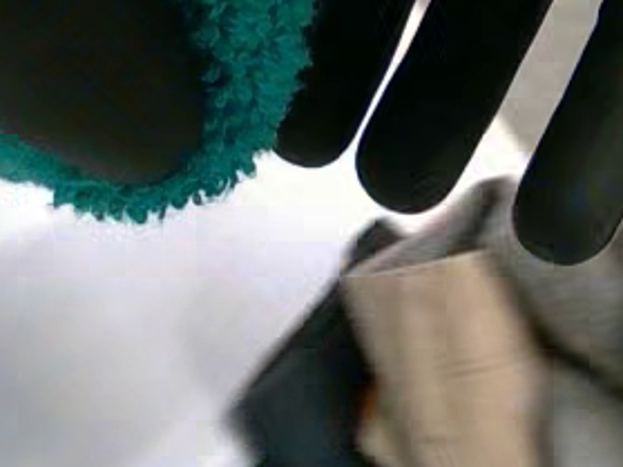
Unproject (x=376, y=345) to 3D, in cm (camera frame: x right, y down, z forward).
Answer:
(2.2, 3.8, 30.4)

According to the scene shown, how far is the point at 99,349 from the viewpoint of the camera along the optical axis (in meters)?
0.344

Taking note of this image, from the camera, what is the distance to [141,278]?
1.231 ft

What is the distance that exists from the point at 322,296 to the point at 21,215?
0.532 feet

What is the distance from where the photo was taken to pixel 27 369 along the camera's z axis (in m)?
0.319

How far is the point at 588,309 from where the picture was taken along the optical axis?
0.273 metres

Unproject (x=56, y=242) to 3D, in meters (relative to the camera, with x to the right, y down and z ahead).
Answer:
(-0.103, 0.004, 0.354)

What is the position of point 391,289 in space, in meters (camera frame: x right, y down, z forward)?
(0.027, 0.019, 0.294)

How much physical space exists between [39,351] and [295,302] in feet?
0.469

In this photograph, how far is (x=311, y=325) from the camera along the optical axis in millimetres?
425

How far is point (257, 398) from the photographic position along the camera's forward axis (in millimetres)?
339

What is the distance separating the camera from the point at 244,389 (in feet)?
1.266

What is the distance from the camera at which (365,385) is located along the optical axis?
1.170ft

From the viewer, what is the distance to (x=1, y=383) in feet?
1.018

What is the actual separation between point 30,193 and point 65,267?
0.110ft
